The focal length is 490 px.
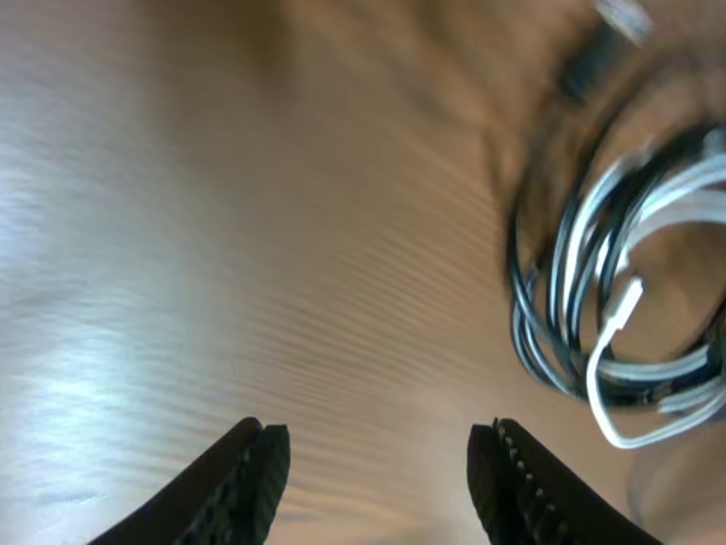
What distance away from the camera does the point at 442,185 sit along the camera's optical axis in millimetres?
185

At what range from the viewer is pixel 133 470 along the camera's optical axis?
18.9 cm

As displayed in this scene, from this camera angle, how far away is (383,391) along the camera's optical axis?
0.224 meters

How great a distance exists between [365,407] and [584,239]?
123 millimetres

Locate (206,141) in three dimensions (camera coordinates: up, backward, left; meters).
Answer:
(0.038, -0.145, 0.046)

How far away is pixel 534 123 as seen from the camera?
189 millimetres

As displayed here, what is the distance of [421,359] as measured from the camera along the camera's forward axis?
0.225 m

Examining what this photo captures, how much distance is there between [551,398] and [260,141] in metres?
0.225

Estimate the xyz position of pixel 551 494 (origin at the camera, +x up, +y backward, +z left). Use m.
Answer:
(-0.030, -0.065, -0.025)

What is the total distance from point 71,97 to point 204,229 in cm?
5.0

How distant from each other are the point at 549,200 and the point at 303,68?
121mm

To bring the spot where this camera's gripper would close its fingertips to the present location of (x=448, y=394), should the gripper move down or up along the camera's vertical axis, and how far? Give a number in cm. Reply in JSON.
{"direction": "down", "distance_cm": 2.7}

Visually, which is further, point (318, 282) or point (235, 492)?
point (318, 282)

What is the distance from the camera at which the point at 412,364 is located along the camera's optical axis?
0.223 meters

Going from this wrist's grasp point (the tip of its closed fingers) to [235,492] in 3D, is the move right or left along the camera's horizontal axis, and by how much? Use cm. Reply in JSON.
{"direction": "left", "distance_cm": 2.2}

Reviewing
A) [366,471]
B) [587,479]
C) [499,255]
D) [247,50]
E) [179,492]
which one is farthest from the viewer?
[587,479]

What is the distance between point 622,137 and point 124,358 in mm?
217

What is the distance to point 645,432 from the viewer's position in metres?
0.343

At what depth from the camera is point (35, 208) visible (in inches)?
5.35

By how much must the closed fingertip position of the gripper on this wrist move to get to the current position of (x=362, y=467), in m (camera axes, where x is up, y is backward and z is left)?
(-0.062, -0.148, 0.003)

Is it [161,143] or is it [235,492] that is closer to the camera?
[235,492]

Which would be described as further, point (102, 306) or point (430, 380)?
point (430, 380)

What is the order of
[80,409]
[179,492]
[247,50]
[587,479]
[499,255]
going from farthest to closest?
1. [587,479]
2. [499,255]
3. [80,409]
4. [247,50]
5. [179,492]

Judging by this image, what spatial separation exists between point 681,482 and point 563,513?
1.625 feet

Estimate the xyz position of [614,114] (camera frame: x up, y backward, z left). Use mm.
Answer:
(67, -203, -106)

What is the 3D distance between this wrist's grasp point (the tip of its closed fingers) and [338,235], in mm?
95

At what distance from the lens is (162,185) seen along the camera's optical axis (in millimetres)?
146
